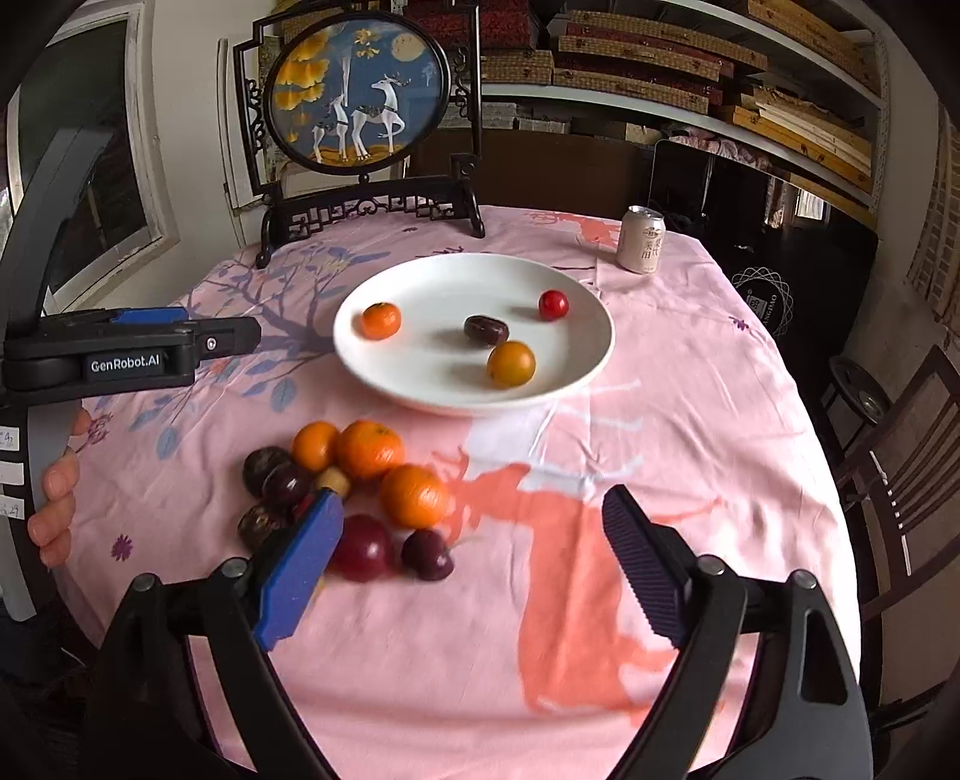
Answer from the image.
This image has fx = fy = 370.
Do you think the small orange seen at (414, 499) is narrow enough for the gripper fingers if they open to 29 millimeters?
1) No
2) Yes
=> 1) No
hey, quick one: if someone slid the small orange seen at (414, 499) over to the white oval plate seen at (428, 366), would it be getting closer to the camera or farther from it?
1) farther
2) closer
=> 1) farther
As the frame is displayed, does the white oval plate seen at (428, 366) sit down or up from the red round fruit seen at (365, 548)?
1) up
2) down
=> 1) up
